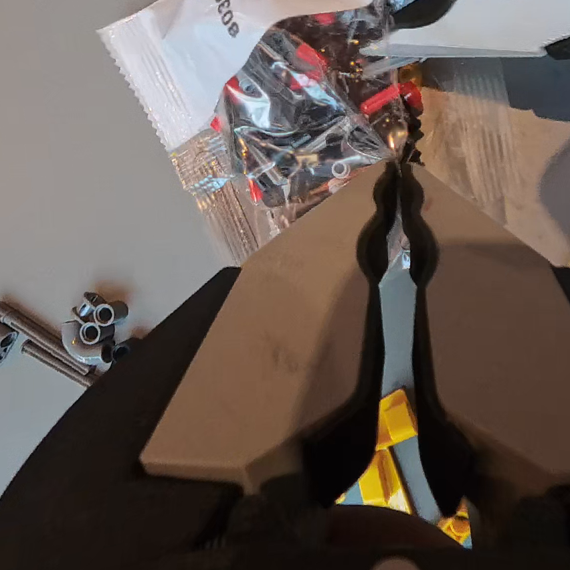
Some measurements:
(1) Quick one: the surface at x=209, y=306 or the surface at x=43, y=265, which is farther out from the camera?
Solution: The surface at x=43, y=265
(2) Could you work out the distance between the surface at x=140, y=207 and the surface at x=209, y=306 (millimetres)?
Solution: Approximately 122mm
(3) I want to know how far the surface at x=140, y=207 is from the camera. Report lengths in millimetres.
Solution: Approximately 205mm
